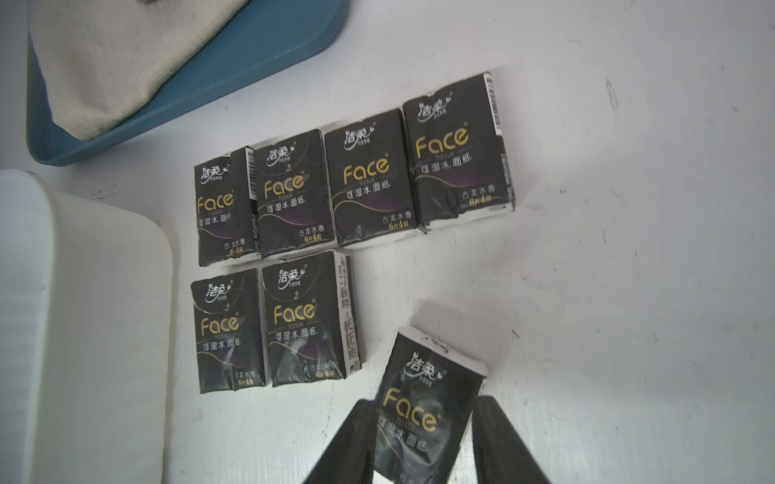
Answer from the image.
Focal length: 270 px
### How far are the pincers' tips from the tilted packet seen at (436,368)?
0.032 m in a straight line.

